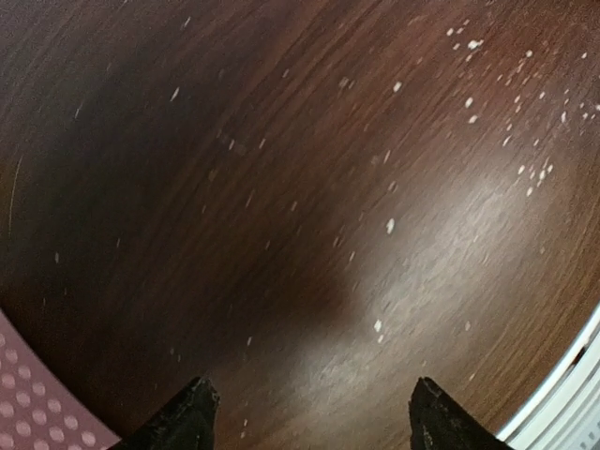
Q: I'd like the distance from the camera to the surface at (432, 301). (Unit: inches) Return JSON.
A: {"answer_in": 6.0}
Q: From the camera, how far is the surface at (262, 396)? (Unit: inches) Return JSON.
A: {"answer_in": 6.1}
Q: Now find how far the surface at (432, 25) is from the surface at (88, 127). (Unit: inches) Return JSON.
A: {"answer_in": 8.3}
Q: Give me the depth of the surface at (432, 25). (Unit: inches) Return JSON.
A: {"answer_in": 5.7}
